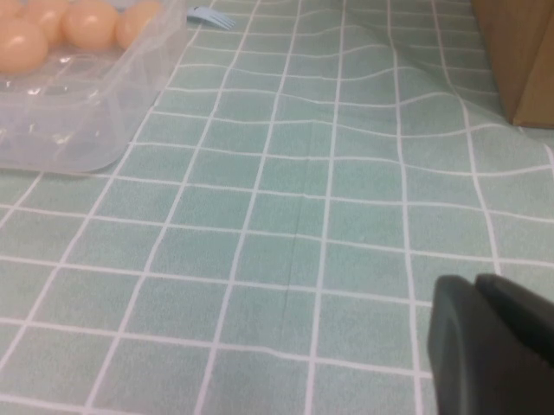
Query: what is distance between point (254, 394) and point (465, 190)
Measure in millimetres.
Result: Approx. 191 millimeters
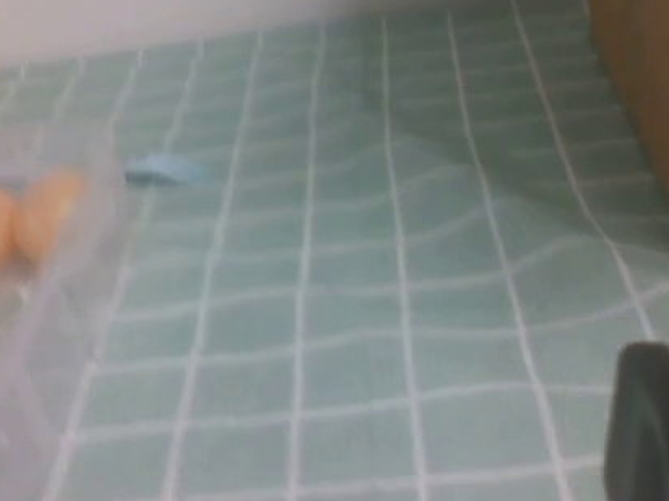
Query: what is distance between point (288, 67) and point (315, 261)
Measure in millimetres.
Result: Approx. 263 millimeters
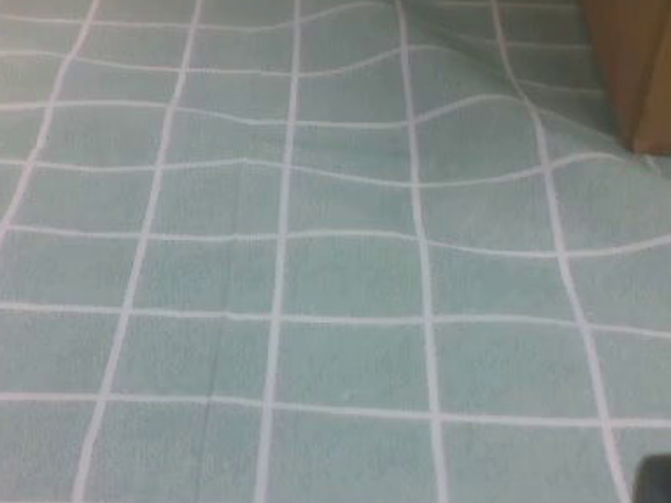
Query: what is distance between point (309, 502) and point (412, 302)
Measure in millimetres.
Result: Approx. 88 millimeters
